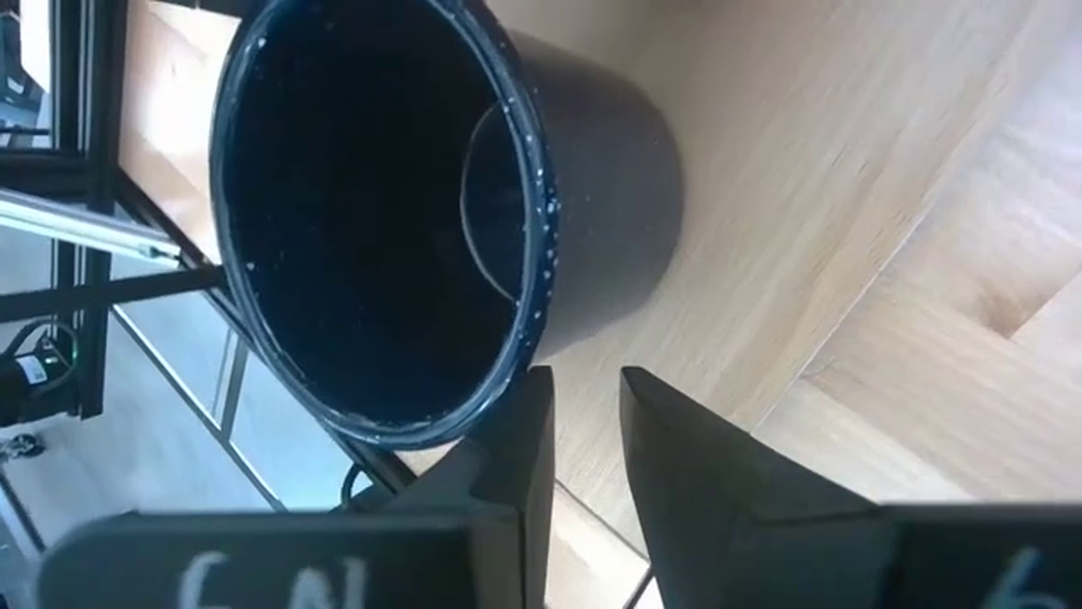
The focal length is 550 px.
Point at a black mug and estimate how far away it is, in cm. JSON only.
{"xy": [448, 180], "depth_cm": 19.5}
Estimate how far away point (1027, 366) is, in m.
0.165
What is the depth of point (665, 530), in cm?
8.2
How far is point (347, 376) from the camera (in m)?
0.145
